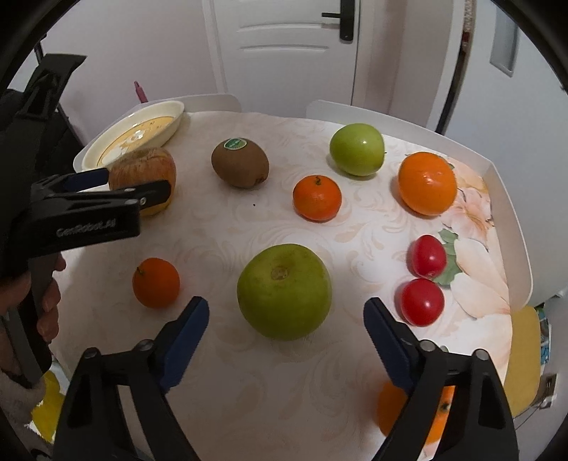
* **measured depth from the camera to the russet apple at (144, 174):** 14.5 cm.
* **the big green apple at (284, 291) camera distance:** 9.5 cm.
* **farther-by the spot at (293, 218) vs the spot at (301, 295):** 8.2 cm.
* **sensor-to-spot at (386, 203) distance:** 18.4 cm.
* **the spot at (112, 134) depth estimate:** 28.3 cm.
